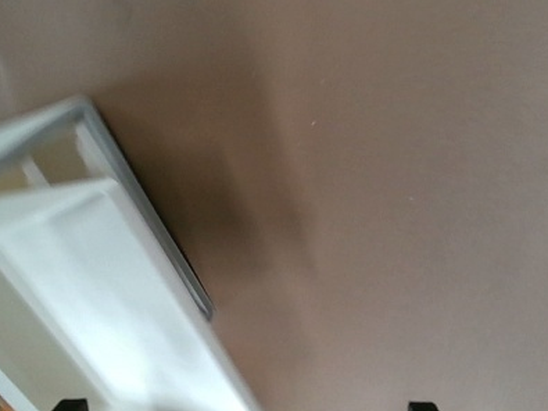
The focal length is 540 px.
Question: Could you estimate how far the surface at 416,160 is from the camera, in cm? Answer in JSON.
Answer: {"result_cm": 39.3}

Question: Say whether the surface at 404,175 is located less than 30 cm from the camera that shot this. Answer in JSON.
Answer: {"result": false}

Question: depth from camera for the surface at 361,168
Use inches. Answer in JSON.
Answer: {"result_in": 16.5}

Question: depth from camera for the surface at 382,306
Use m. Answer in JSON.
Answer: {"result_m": 0.493}

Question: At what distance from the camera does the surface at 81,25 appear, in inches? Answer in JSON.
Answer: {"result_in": 18.6}

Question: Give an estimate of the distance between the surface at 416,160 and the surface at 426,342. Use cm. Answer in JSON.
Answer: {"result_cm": 19.2}

